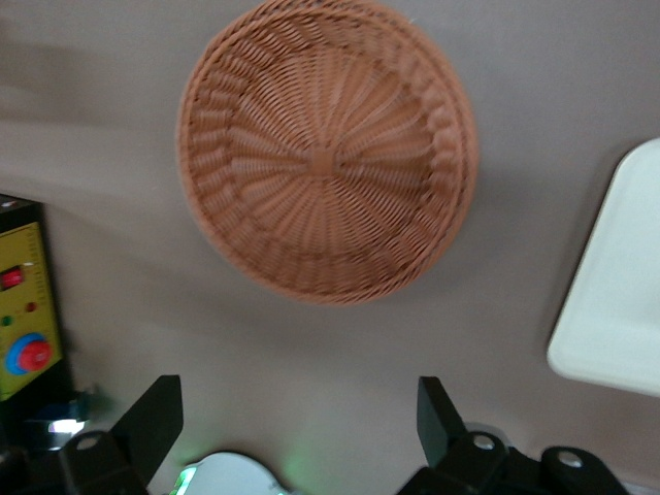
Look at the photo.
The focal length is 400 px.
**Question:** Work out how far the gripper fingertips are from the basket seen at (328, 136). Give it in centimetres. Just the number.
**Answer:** 30.3

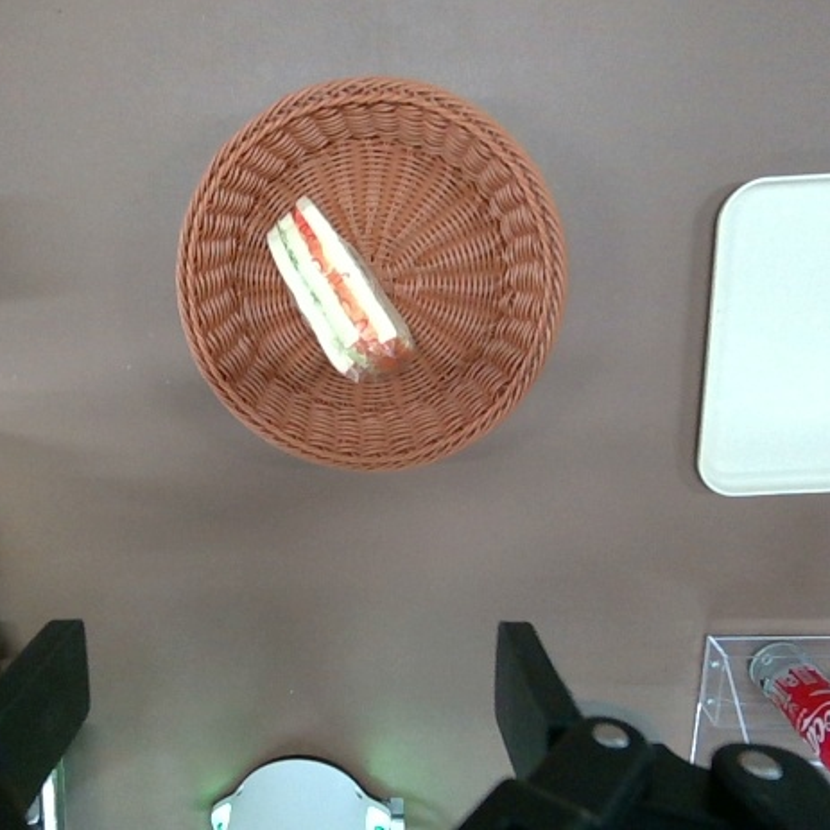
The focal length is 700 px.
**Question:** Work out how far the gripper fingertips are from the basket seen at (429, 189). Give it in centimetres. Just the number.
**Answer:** 44.7

